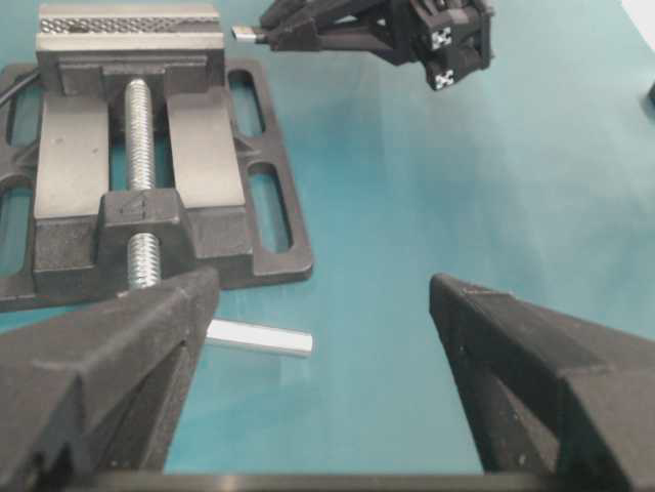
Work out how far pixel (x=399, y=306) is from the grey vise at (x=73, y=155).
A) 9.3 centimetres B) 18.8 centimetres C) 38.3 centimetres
B) 18.8 centimetres
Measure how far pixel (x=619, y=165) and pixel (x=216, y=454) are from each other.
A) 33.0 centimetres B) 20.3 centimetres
A) 33.0 centimetres
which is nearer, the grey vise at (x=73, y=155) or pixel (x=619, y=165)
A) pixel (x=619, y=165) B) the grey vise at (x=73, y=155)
B) the grey vise at (x=73, y=155)
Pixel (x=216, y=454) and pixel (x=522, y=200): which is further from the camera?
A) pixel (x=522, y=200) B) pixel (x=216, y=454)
A) pixel (x=522, y=200)
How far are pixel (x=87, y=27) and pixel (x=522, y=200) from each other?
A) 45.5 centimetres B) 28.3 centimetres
B) 28.3 centimetres
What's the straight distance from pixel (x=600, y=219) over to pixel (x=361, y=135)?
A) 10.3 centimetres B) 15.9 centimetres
B) 15.9 centimetres
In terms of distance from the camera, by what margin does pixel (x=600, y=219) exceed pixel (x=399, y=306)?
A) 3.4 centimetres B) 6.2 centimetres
B) 6.2 centimetres
